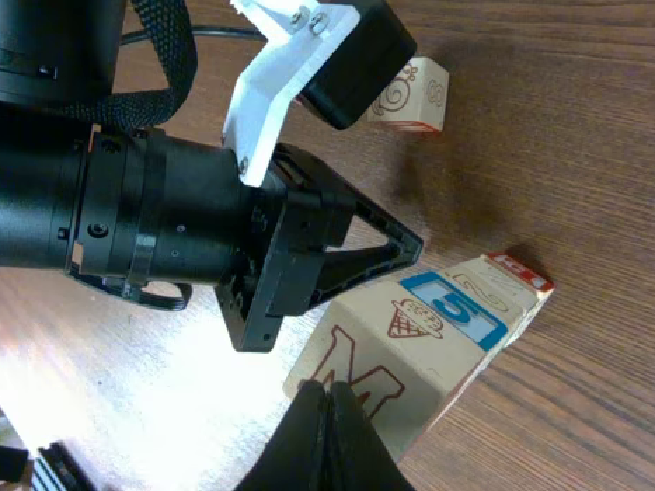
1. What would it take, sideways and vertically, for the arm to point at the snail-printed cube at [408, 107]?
Right by 1.5 inches; up by 1.5 inches
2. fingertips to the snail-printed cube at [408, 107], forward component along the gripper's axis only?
Around 6.1 inches
